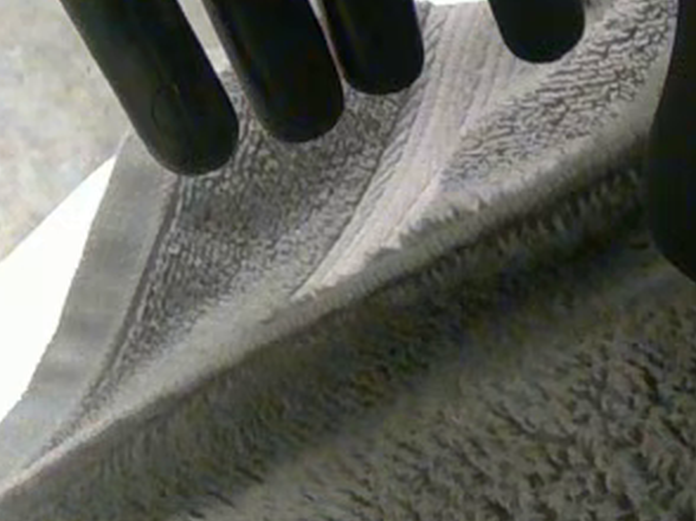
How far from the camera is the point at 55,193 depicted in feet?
2.594

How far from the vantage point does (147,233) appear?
0.263m

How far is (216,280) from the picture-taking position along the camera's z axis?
0.257 meters

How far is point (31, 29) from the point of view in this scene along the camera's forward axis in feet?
2.710

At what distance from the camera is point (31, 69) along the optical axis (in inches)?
31.99

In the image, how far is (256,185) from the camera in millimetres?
260
